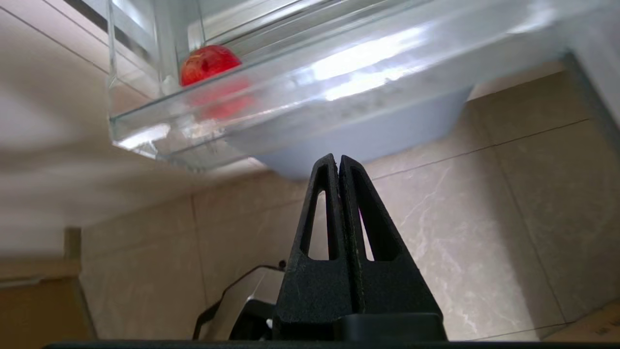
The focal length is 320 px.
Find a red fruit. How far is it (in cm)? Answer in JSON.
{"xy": [211, 59], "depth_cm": 34.2}
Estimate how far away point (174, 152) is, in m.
0.347
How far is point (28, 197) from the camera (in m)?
0.966
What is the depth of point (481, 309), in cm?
102.2
